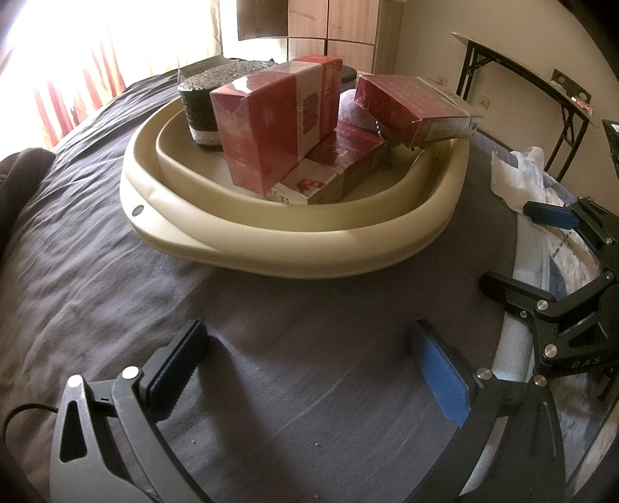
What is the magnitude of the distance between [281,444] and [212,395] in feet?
0.131

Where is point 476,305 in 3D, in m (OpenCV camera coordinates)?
(0.107, 0.034, 0.115)

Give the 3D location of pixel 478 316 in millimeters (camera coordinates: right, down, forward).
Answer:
(106, 41, 112)

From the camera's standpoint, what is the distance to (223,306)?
0.378ft

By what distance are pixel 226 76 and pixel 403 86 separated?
11.9 centimetres

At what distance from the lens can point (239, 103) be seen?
0.261ft

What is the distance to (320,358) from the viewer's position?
0.339ft

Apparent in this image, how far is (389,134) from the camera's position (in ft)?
0.492

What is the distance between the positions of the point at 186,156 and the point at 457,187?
18.1 centimetres

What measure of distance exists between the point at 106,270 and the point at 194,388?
106 mm

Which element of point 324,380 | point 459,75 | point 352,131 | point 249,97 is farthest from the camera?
point 459,75

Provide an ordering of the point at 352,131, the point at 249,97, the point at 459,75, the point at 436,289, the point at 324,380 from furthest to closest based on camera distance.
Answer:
1. the point at 459,75
2. the point at 352,131
3. the point at 436,289
4. the point at 324,380
5. the point at 249,97

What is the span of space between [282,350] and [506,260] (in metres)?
0.170

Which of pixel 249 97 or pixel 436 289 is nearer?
pixel 249 97

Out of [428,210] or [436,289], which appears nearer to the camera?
[428,210]

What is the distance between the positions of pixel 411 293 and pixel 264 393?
93 millimetres

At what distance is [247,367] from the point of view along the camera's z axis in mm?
99

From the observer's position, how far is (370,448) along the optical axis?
78 millimetres

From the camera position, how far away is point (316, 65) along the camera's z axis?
100 mm

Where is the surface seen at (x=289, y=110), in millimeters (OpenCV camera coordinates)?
(-8, -69, 101)

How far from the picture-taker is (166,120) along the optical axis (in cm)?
16.0

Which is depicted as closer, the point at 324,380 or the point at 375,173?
the point at 324,380

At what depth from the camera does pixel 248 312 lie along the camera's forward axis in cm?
11.4
